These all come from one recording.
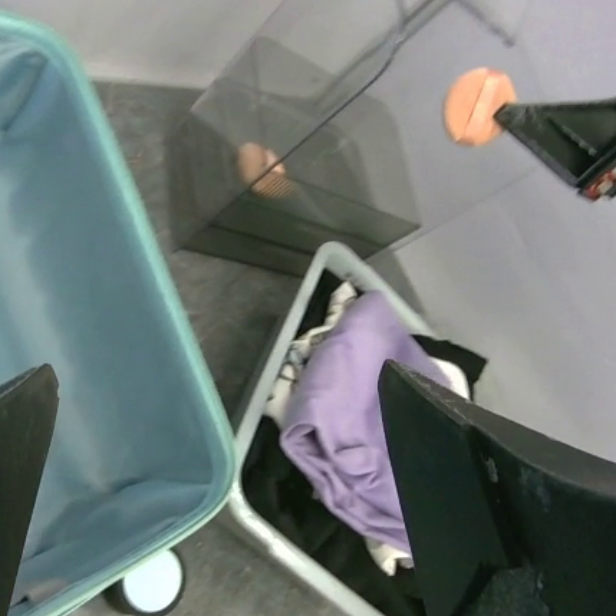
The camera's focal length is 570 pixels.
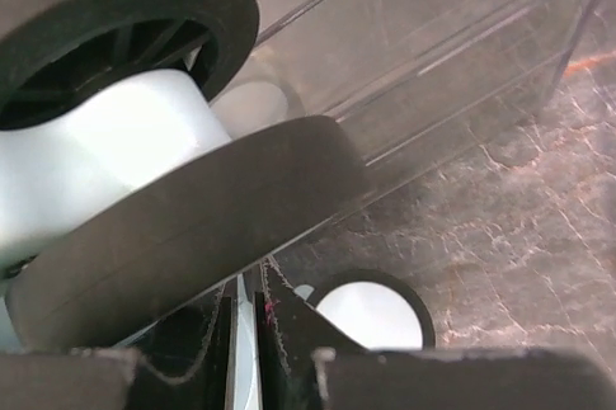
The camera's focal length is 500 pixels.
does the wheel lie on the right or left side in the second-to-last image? left
